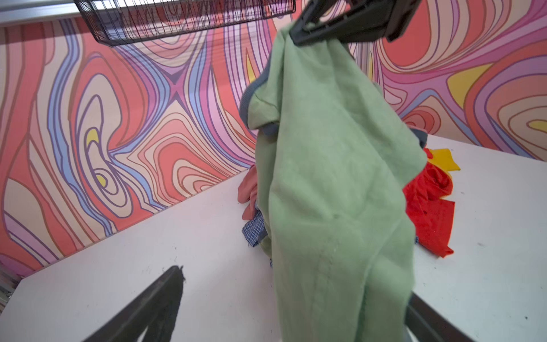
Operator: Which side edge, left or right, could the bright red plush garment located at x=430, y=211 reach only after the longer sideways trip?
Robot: left
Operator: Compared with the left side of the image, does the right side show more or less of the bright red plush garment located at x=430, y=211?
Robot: more
